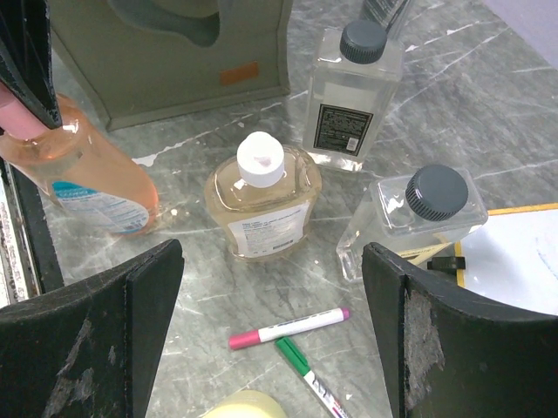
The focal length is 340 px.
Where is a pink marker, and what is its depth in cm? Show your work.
Location: (255, 337)
Edge pixels: (230, 344), (348, 312)
Apparent size = sqrt((348 - 230)**2 + (344 - 312)**2) = 122 px
Physical size ~ 12.2 cm
Distance = focal length * physical size / apparent size = 340 * 12.2 / 122 = 34.0 cm
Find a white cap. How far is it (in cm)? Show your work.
Location: (260, 154)
Edge pixels: (260, 131), (260, 187)
Apparent size = 187 - 131 = 56 px
Physical size ~ 3.6 cm
Distance = focal length * physical size / apparent size = 340 * 3.6 / 56 = 21.9 cm
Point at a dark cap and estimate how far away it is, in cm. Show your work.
Location: (437, 193)
Edge pixels: (416, 212), (457, 172)
Apparent size = sqrt((457 - 416)**2 + (212 - 172)**2) = 57 px
Physical size ~ 3.7 cm
Distance = focal length * physical size / apparent size = 340 * 3.7 / 57 = 22.1 cm
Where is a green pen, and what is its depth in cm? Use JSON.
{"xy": [295, 357], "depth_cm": 32.8}
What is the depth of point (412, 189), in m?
0.217
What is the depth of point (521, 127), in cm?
45.3
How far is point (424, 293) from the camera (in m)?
0.089
